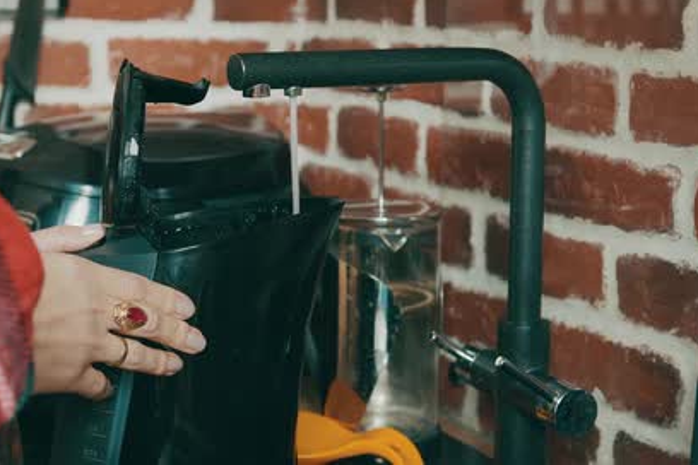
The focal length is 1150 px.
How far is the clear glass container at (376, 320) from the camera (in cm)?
95.8
